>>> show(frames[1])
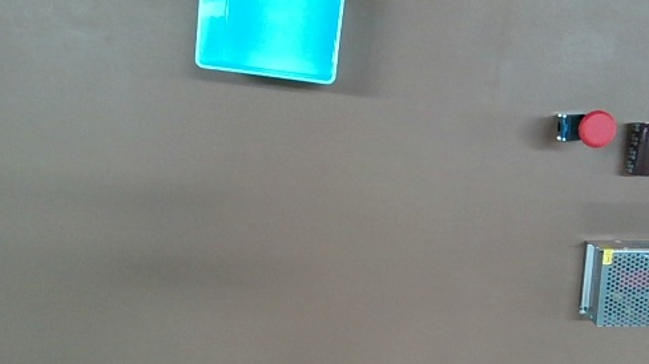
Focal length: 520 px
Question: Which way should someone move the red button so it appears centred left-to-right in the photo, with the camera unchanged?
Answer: left

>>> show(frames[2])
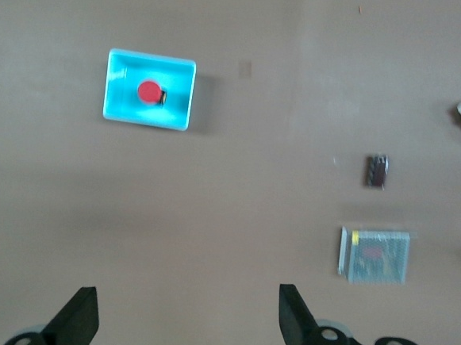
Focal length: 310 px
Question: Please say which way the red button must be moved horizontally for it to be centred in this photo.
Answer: right

